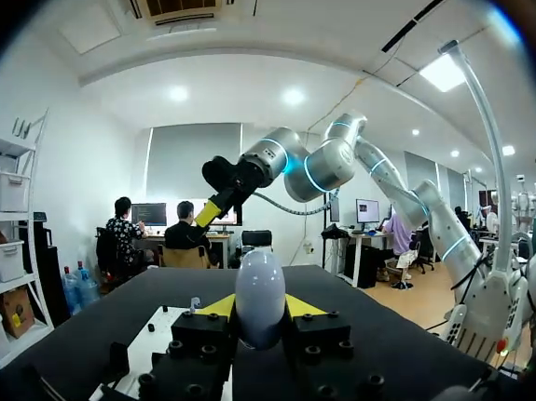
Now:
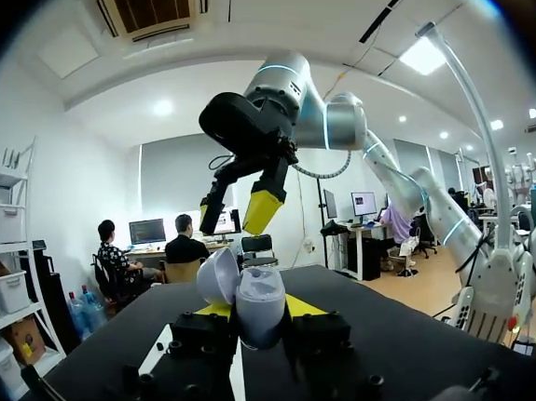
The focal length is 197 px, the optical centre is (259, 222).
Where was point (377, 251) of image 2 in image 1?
[374, 261]
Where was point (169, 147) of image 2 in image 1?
[180, 133]
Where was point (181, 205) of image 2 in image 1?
[185, 191]
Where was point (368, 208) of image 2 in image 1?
[371, 217]
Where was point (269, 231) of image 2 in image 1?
[270, 227]
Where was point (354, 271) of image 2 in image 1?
[350, 277]
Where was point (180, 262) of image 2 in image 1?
[178, 248]
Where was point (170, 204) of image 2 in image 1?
[174, 189]
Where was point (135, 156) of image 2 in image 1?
[145, 139]
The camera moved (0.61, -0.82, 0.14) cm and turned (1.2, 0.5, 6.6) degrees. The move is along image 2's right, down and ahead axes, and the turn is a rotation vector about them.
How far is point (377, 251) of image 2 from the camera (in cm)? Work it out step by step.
Match in image 1: (374, 261)
Lens distortion: too large to triangulate
Depth by eye ~ 216.9 cm
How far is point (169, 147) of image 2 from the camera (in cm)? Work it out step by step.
Match in image 1: (180, 133)
Lens distortion: too large to triangulate
Depth by eye ~ 283.9 cm
